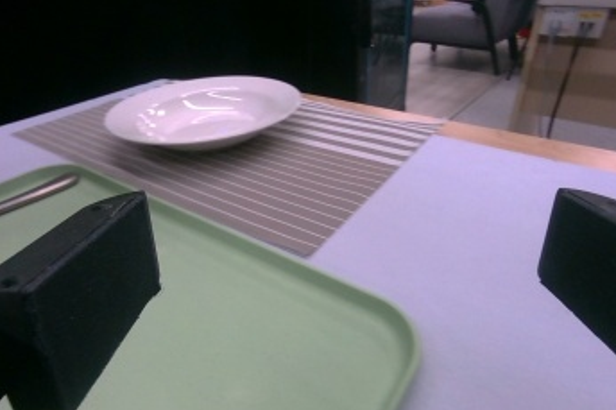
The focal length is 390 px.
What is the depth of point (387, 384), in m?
0.18
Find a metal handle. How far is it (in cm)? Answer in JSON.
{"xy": [11, 205], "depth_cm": 32.3}
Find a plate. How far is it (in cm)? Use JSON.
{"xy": [203, 108], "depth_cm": 49.0}
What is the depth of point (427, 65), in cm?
334.5
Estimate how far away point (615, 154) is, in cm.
41.6
